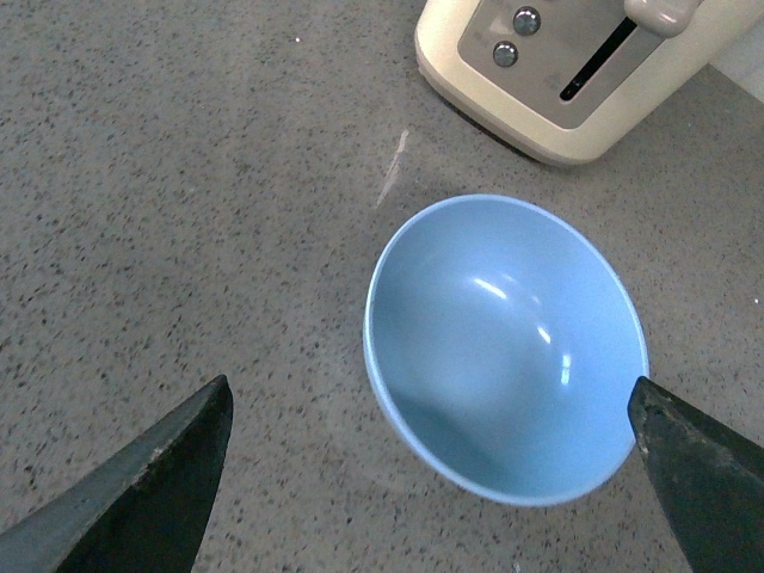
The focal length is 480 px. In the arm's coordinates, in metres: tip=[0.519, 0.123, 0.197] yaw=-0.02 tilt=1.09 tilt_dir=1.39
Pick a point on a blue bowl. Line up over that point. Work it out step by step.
Blue bowl: at (505, 349)
Where the gripper would land: (312, 486)
Gap right in the picture ≈ 0.094 m
Gap up in the picture ≈ 0.072 m
Picture right, in the arm's axes = (cos(yaw), sin(yaw)) = (cos(-0.02), sin(-0.02)) = (1.000, -0.020)
Picture up, in the arm's axes = (-sin(yaw), cos(yaw)) = (0.020, 1.000)
Move = gap right × picture right + gap up × picture up = 0.094 × (1.000, -0.020) + 0.072 × (0.020, 1.000) = (0.095, 0.070) m
Goal = tip + move = (0.519, 0.123) + (0.095, 0.070) = (0.614, 0.193) m
Distance to move = √(0.095² + 0.070²) = 0.118 m
Lined up already (within 0.02 m)? 0.118 ≥ 0.02, so no
